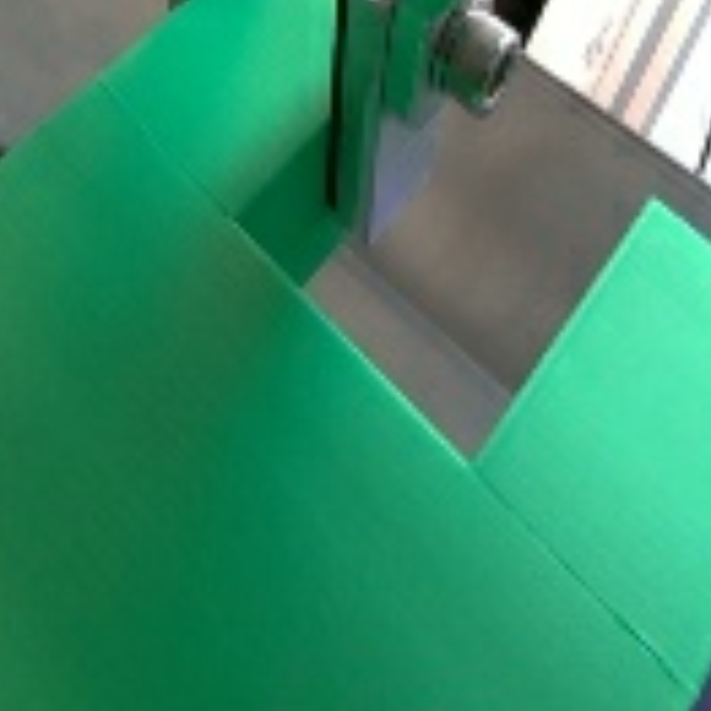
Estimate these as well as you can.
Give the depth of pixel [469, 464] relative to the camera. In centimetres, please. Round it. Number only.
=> 10
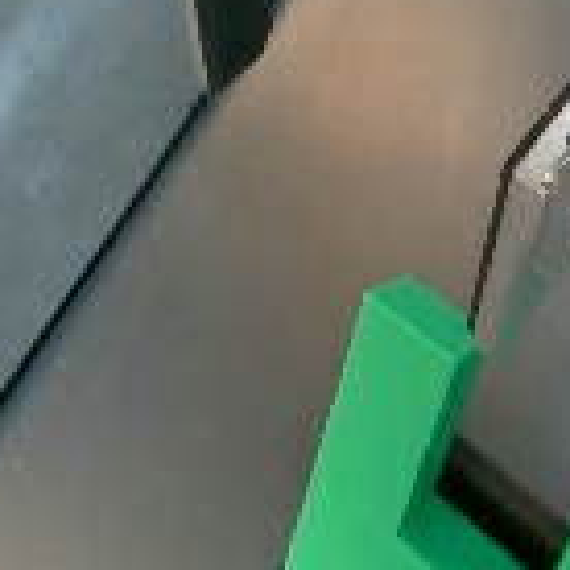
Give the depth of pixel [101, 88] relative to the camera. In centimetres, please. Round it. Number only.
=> 32
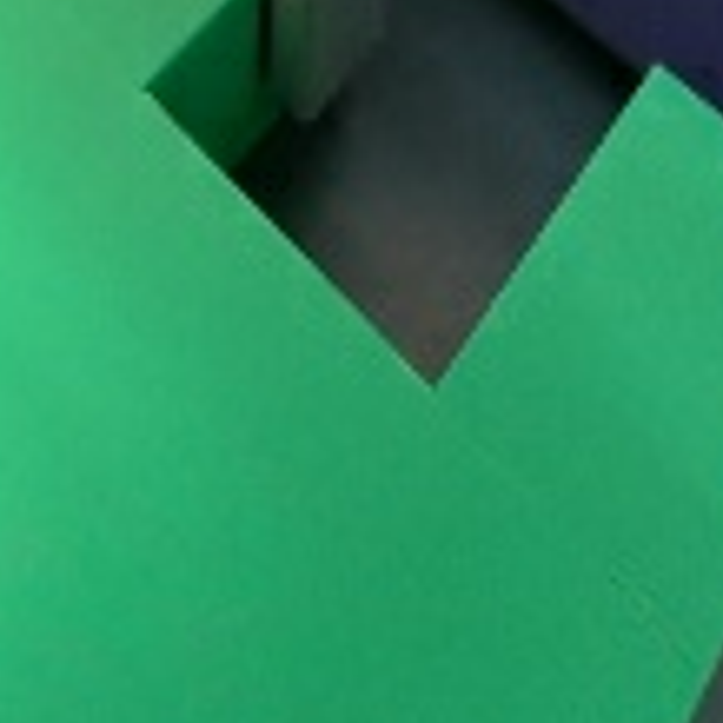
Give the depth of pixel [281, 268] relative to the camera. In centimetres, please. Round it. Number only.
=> 12
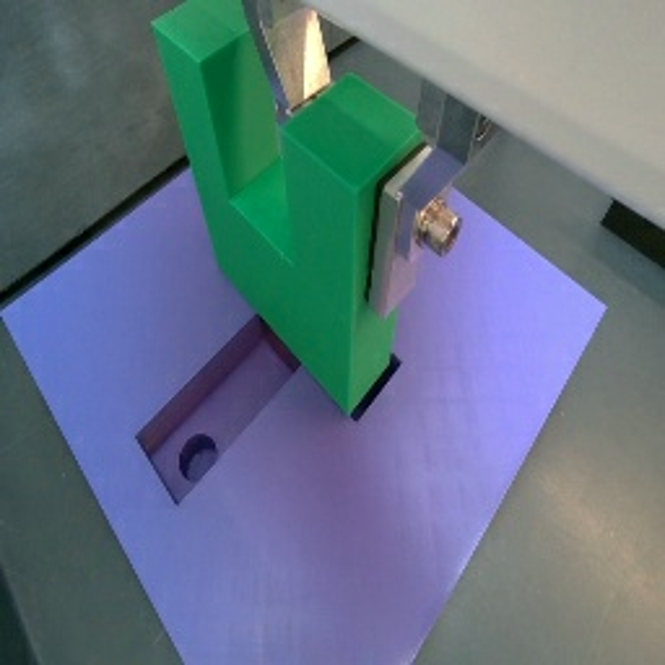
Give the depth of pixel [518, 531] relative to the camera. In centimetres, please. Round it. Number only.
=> 22
